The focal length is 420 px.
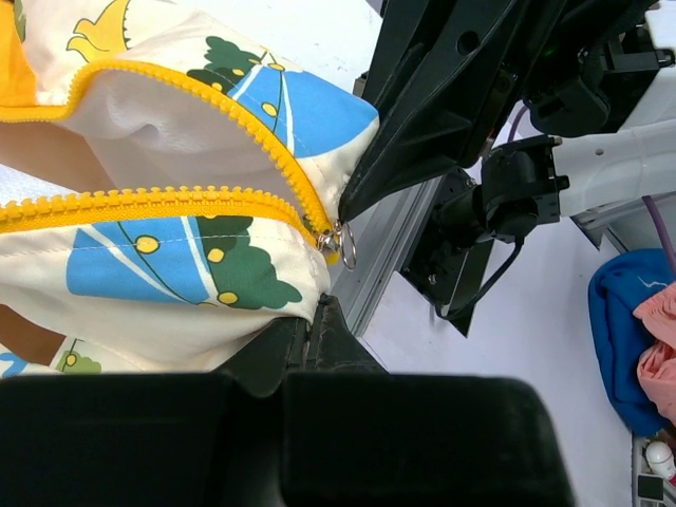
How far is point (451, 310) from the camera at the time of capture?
0.47m

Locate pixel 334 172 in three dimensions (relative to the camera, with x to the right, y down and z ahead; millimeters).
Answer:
(2, -31, 154)

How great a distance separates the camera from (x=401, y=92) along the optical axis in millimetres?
161

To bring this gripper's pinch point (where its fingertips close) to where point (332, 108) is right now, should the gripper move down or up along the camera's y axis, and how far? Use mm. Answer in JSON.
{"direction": "up", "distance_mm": 72}

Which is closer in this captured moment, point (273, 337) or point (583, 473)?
point (273, 337)

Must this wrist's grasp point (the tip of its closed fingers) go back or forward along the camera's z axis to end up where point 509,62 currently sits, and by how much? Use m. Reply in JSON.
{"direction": "forward", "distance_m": 0.031}

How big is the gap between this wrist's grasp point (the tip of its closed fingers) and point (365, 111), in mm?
76

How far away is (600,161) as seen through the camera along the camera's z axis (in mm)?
360

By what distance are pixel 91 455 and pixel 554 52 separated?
298 millimetres

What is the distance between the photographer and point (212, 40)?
0.494 ft

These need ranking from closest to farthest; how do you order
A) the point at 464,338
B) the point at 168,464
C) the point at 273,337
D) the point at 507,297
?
the point at 168,464 → the point at 273,337 → the point at 464,338 → the point at 507,297

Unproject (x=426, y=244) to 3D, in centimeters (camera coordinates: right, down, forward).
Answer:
(11.0, -1.5, 47.6)

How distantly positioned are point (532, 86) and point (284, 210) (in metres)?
0.22

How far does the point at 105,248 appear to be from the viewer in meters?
0.11

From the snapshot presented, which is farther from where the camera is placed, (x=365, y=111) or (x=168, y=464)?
(x=365, y=111)

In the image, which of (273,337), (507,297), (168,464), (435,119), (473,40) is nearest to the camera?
(168,464)

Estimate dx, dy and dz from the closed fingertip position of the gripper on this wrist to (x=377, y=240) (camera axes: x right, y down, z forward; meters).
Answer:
(0.057, -0.036, 0.300)

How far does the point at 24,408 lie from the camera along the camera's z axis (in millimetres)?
32

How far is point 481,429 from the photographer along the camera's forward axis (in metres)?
0.03

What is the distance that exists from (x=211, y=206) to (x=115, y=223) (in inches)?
1.00

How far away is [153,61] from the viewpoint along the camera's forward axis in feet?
0.46

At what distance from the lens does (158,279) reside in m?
0.11

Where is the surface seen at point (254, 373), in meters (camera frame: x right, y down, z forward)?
(-0.014, 0.022, 0.079)

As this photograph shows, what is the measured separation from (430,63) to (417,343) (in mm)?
326

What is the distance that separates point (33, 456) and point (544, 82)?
0.30 metres

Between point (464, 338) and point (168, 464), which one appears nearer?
point (168, 464)

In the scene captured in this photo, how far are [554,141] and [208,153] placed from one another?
0.34m
